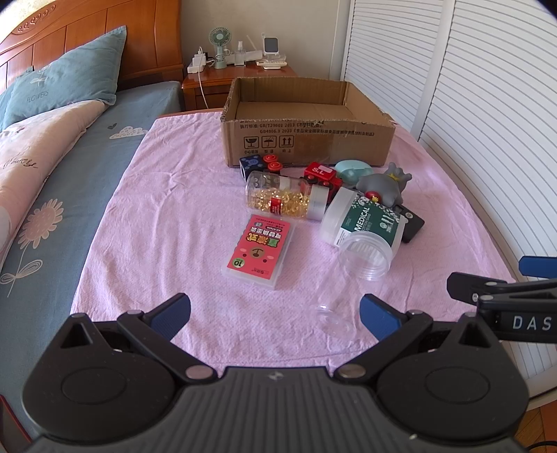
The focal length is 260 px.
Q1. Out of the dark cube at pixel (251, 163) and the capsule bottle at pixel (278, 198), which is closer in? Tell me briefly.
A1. The closer one is the capsule bottle.

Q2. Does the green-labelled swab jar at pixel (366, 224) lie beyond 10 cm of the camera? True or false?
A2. true

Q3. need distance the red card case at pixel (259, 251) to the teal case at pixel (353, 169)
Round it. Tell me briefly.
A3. ~18 cm

